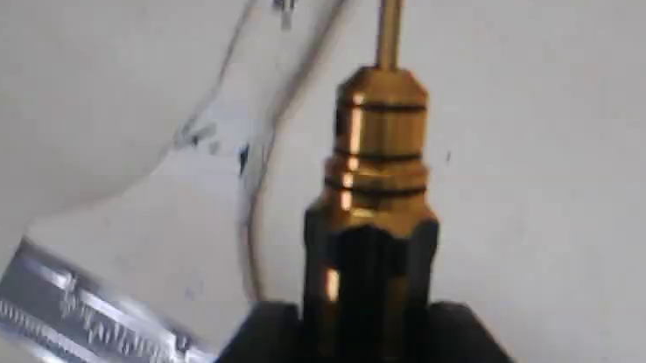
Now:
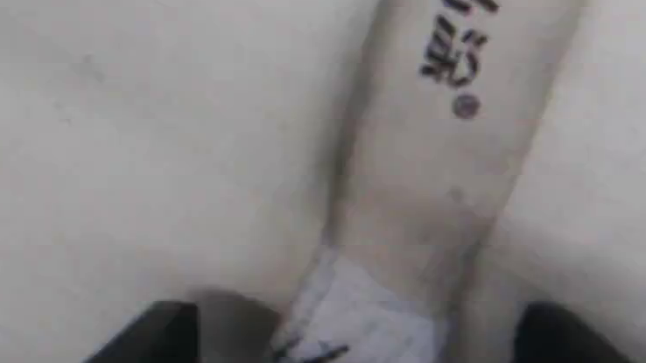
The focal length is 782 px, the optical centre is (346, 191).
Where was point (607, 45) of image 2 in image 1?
[359, 21]
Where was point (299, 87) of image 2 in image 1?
[225, 28]
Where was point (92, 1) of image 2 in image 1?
out of view
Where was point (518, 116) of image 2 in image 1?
[306, 34]
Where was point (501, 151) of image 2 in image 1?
[297, 48]
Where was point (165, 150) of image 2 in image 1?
[159, 52]
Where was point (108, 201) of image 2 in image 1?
[127, 73]
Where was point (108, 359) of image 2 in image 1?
on the gripper
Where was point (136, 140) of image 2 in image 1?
[147, 46]
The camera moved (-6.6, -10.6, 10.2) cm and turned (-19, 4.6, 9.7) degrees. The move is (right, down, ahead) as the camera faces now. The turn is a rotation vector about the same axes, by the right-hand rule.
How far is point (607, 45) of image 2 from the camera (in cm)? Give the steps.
In image 1: (359, 21)
Lens distortion: small
Without the rotation = (359, 21) rotated by (19, -4.6, -9.7) degrees = (236, -278)
Shift in x = 236 − 607 = -371 px
Pixels from centre = 236 − 346 = -110 px
Depth = (focal length × move right − pixels from centre × move ahead) / shift = (782 × (-6.6) − (-110) × 10.2) / (-371) = (-5161.2 − (-1122)) / (-371) = -4039.2 / (-371) = 10.9 cm
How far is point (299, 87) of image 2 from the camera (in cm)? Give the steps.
In image 1: (225, 28)
Lens distortion: small
Without the rotation = (225, 28) rotated by (19, -4.6, -9.7) degrees = (84, -246)
Shift in y = -246 − 87 = -333 px
Pixels from centre = -246 − 191 = -437 px
Depth = (focal length × move down − pixels from centre × move ahead) / shift = (782 × (-10.6) − (-437) × 10.2) / (-333) = (-8289.2 − (-4457.4)) / (-333) = -3831.8 / (-333) = 11.5 cm
